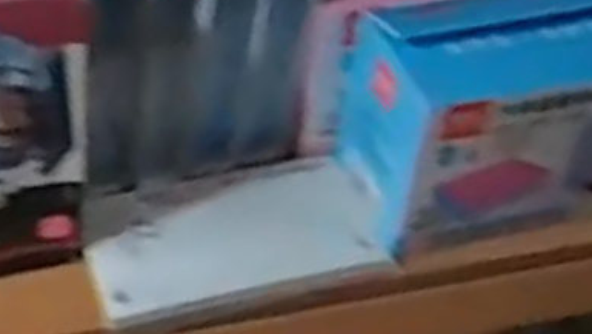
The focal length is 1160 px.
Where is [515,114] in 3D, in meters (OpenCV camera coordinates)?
(0.092, -0.022, 0.497)

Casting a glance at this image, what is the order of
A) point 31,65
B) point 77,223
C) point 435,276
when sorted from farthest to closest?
1. point 435,276
2. point 77,223
3. point 31,65

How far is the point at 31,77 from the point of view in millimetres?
428

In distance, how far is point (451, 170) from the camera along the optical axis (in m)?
0.50

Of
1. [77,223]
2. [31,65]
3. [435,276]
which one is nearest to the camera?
[31,65]

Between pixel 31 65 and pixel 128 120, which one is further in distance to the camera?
pixel 128 120

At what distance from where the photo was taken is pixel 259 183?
55.3 cm

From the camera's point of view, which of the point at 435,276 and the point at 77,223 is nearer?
the point at 77,223

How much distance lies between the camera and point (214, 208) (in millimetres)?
538

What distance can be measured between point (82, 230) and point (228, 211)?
0.230ft

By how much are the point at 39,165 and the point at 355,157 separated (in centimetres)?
15.7

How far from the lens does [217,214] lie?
536 mm

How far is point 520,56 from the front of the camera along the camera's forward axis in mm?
506

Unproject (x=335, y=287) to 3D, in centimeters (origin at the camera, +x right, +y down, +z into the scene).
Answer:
(1.7, 5.3, 52.2)

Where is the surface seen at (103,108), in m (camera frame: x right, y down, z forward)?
(-0.086, -0.026, 0.512)

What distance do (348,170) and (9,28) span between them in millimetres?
204

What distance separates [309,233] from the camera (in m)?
0.54

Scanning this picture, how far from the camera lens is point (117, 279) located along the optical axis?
1.662ft

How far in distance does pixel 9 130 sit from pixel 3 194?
0.120ft

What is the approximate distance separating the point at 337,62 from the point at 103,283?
14.6 cm

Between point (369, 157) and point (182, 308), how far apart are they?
0.364 feet

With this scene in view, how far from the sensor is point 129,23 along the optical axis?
48.9 centimetres
